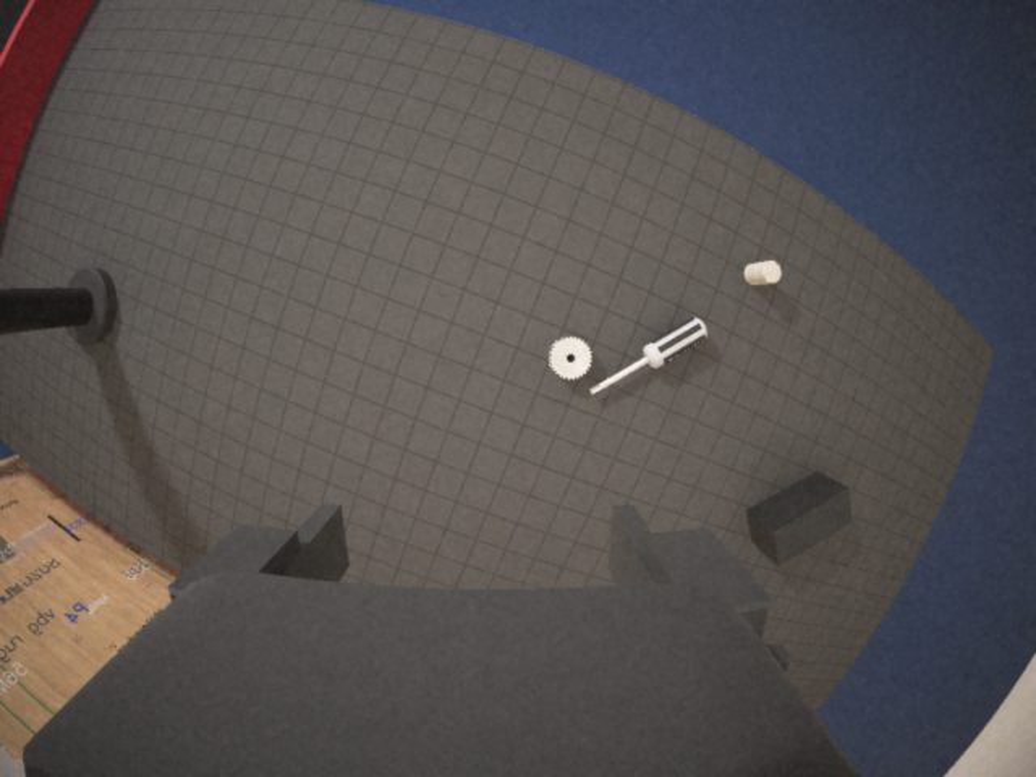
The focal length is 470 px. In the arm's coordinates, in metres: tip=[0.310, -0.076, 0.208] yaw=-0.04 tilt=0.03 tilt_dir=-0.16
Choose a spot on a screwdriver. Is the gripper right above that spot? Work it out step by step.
Screwdriver: pixel (664, 348)
Where the gripper would land: (488, 385)
Gap right in the picture ≈ 0.154 m
Gap up in the picture ≈ 0.035 m
Picture right, in the arm's axes = (cos(yaw), sin(yaw)) = (cos(-0.04), sin(-0.04)) = (0.999, -0.040)
Picture up, in the arm's axes = (-sin(yaw), cos(yaw)) = (0.040, 0.999)
Move = gap right × picture right + gap up × picture up = 0.154 × (0.999, -0.040) + 0.035 × (0.040, 0.999) = (0.155, 0.029) m
New position = tip + move = (0.310, -0.076) + (0.155, 0.029) = (0.465, -0.047) m
Length of the move = √(0.155² + 0.029²) = 0.158 m
Lined up (within 0.02 m)? 0.158 ≥ 0.02, so no
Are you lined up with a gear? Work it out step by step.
Gear: pixel (575, 361)
Where the gripper would land: (488, 385)
Gap right in the picture ≈ 0.075 m
Gap up in the picture ≈ 0.023 m
Picture right, in the arm's axes = (cos(yaw), sin(yaw)) = (cos(-0.04), sin(-0.04)) = (0.999, -0.040)
Picture up, in the arm's axes = (-sin(yaw), cos(yaw)) = (0.040, 0.999)
Move = gap right × picture right + gap up × picture up = 0.075 × (0.999, -0.040) + 0.023 × (0.040, 0.999) = (0.076, 0.020) m
New position = tip + move = (0.310, -0.076) + (0.076, 0.020) = (0.386, -0.056) m
Length of the move = √(0.076² + 0.020²) = 0.079 m
Lined up (within 0.02 m)? 0.079 ≥ 0.02, so no
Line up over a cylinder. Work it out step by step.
Cylinder: pixel (763, 272)
Where the gripper would land: (488, 385)
Gap right in the picture ≈ 0.248 m
Gap up in the picture ≈ 0.108 m
Picture right, in the arm's axes = (cos(yaw), sin(yaw)) = (cos(-0.04), sin(-0.04)) = (0.999, -0.040)
Picture up, in the arm's axes = (-sin(yaw), cos(yaw)) = (0.040, 0.999)
Move = gap right × picture right + gap up × picture up = 0.248 × (0.999, -0.040) + 0.108 × (0.040, 0.999) = (0.252, 0.098) m
New position = tip + move = (0.310, -0.076) + (0.252, 0.098) = (0.562, 0.022) m
Length of the move = √(0.252² + 0.098²) = 0.270 m
Already lined up (within 0.02 m)? 0.270 ≥ 0.02, so no
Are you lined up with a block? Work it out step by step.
Block: pixel (798, 517)
Where the gripper would land: (488, 385)
Gap right in the picture ≈ 0.301 m
Gap up in the picture ≈ -0.124 m
Picture right, in the arm's axes = (cos(yaw), sin(yaw)) = (cos(-0.04), sin(-0.04)) = (0.999, -0.040)
Picture up, in the arm's axes = (-sin(yaw), cos(yaw)) = (0.040, 0.999)
Move = gap right × picture right + gap up × picture up = 0.301 × (0.999, -0.040) + (-0.124) × (0.040, 0.999) = (0.296, -0.136) m
New position = tip + move = (0.310, -0.076) + (0.296, -0.136) = (0.606, -0.212) m
Length of the move = √(0.296² + (-0.136)²) = 0.326 m
Lined up (within 0.02 m)? 0.326 ≥ 0.02, so no
